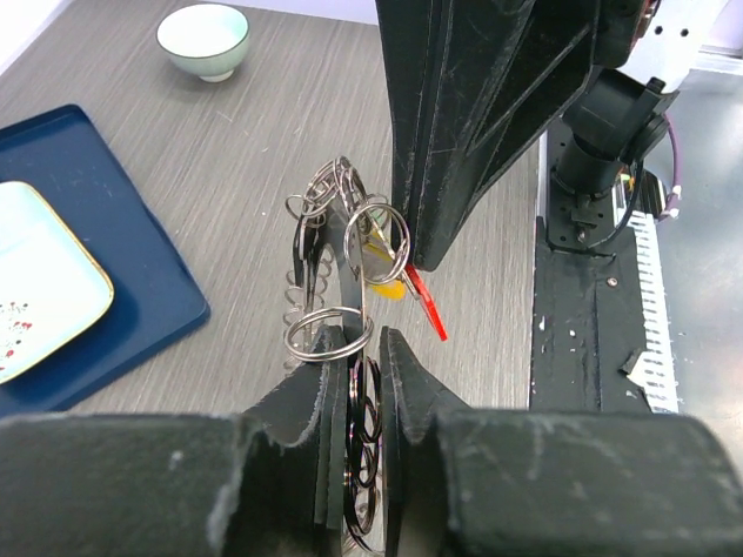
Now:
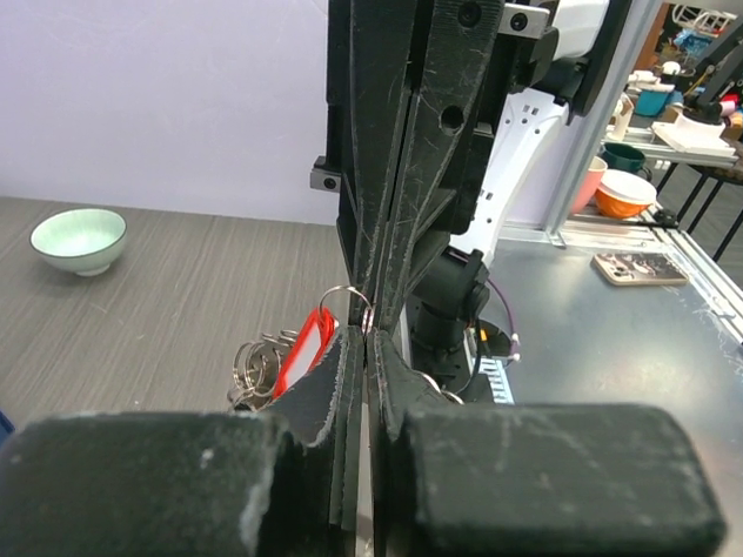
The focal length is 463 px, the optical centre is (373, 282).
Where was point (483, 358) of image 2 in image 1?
[633, 210]
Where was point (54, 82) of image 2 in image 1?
out of view
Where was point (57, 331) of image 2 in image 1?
[188, 137]
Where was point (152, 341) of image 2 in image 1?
[276, 154]
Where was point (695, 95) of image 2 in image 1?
out of view
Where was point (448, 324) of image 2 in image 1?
[600, 166]
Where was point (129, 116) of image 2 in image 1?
out of view
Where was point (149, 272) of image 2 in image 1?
[272, 81]
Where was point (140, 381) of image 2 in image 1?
[266, 193]
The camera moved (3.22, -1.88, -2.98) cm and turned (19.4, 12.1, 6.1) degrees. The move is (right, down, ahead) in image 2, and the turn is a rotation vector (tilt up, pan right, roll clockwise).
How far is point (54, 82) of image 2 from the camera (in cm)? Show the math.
Same point in image 1: out of view, so can't triangulate
Depth by eye ≈ 66.4 cm
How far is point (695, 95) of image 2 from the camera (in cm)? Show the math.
Same point in image 1: out of view, so can't triangulate
Depth by eye ≈ 116.8 cm
